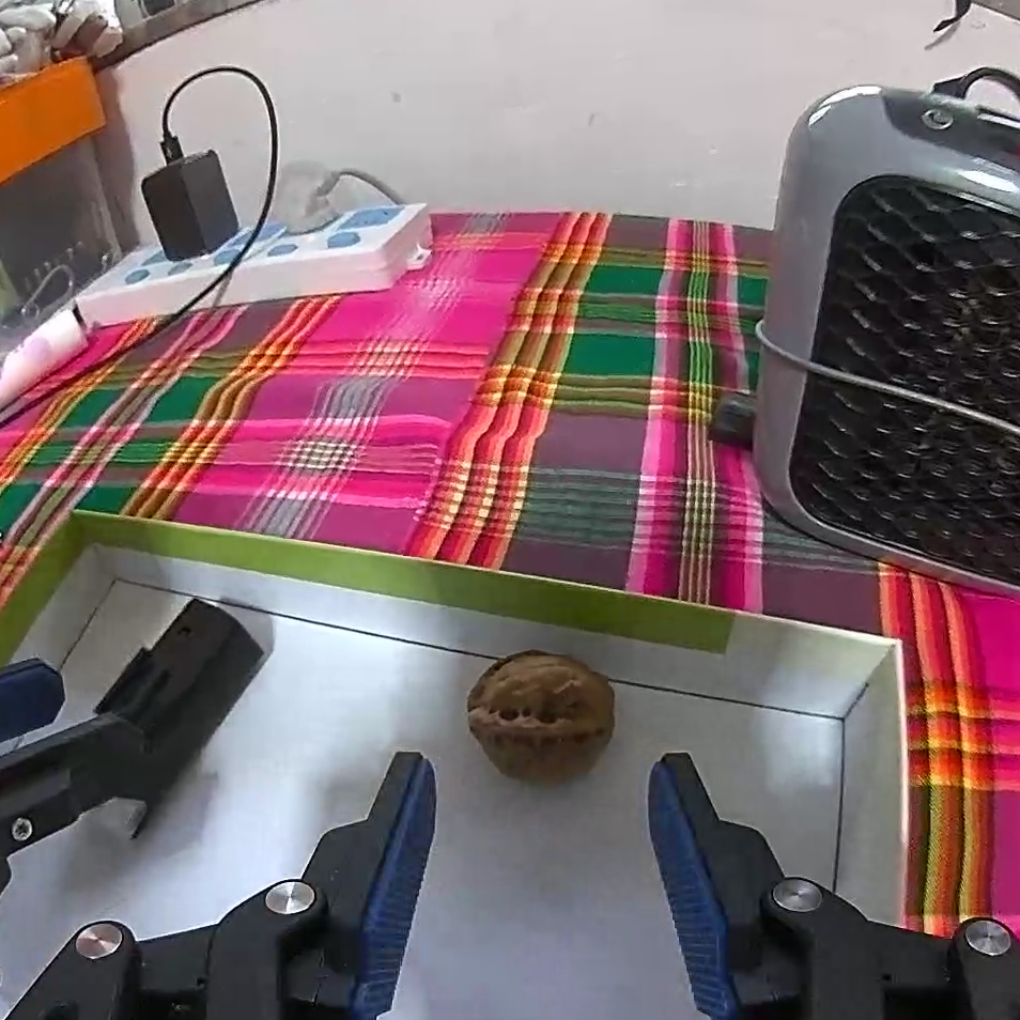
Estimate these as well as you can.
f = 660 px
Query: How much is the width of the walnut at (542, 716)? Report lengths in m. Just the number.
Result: 0.031
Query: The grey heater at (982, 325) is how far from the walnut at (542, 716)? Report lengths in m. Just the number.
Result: 0.130
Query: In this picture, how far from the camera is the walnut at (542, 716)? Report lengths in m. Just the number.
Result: 0.134
